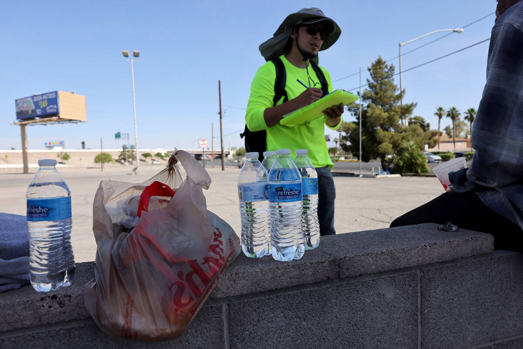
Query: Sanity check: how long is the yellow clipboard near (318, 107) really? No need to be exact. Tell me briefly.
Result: close to 30 cm
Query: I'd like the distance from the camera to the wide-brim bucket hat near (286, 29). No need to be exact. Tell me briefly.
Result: 169 cm, roughly.
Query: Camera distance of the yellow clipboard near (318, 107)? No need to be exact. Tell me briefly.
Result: Roughly 146 cm.
